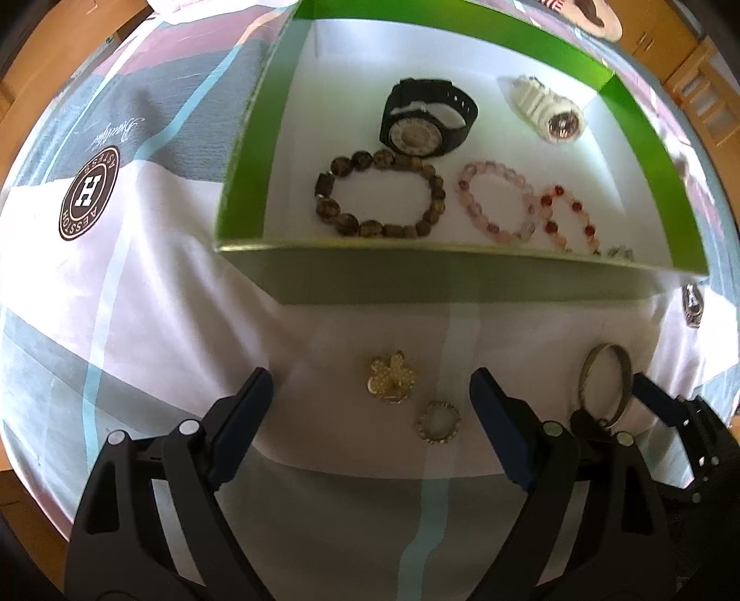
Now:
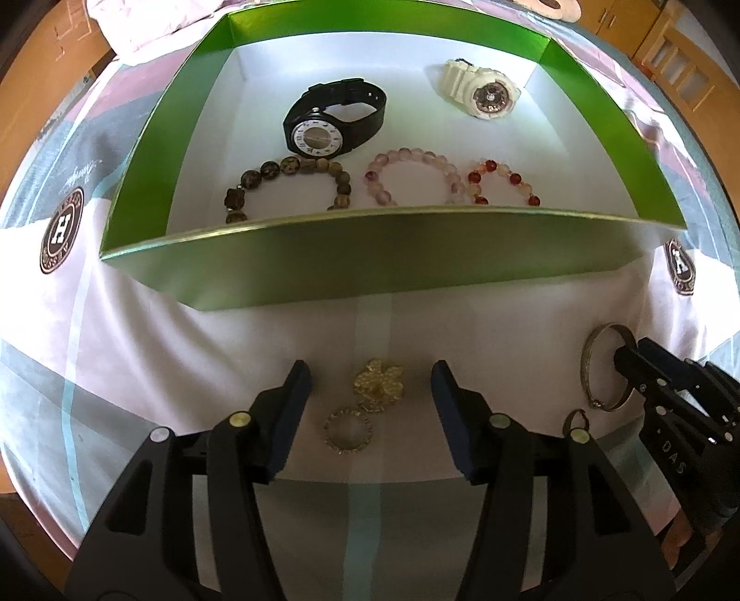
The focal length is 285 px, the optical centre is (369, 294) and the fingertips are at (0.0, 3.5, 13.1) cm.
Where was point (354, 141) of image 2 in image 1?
[447, 146]
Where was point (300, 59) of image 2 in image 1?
[377, 45]
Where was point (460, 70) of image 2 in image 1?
[540, 93]
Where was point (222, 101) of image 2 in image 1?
[303, 76]
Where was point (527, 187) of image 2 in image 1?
[585, 216]
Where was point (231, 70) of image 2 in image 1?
[309, 44]
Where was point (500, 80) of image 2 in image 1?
[574, 110]
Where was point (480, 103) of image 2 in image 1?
[552, 127]
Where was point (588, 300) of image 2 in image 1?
[619, 324]
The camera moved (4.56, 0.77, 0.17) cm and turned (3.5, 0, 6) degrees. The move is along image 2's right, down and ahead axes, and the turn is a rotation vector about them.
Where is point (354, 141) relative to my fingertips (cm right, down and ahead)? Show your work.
Same point in image 1: (447, 146)
Lens distortion: too large to triangulate
Depth ≈ 14.6 cm
Right of the camera ≈ -0.9 cm
Down from the camera ≈ -8.7 cm
From the fingertips = (right, down, depth) − fingertips = (-0.9, -8.7, 14.6) − (0.0, 3.5, 13.1) = (-0.9, -12.2, 1.5) cm
Would closing now pinch that exact spot? no
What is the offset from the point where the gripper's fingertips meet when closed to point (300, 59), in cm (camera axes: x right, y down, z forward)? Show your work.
Same point in image 1: (377, 45)
Lens distortion: too large to triangulate
Depth ≈ 17.0 cm
Right of the camera ≈ -5.7 cm
Down from the camera ≈ -19.3 cm
From the fingertips = (right, down, depth) − fingertips = (-5.7, -19.3, 17.0) − (0.0, 3.5, 13.1) = (-5.7, -22.8, 3.9) cm
Would closing now pinch that exact spot? no
